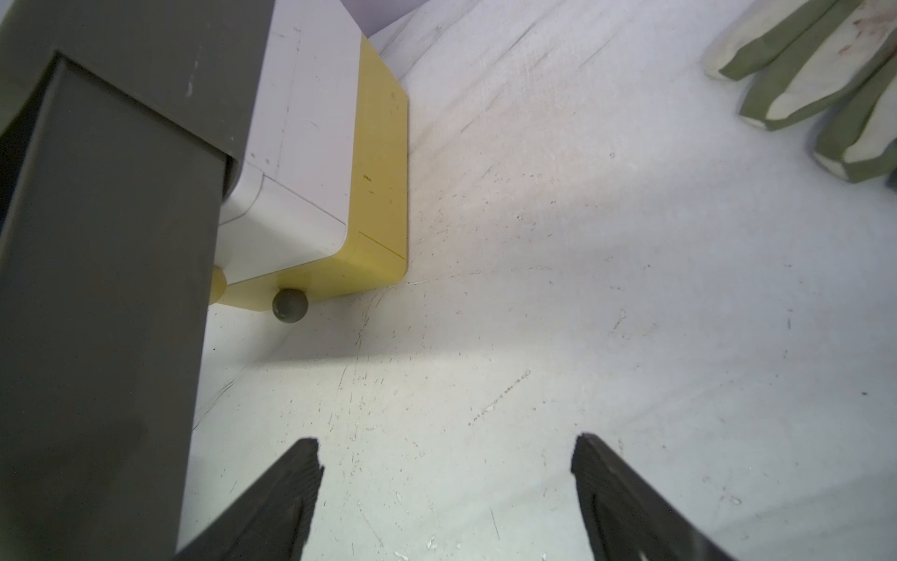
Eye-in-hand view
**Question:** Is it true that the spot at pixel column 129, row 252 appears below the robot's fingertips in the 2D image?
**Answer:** no

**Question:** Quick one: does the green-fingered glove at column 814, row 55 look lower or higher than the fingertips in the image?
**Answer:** higher

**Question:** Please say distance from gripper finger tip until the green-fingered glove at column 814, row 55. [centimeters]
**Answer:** 27.3

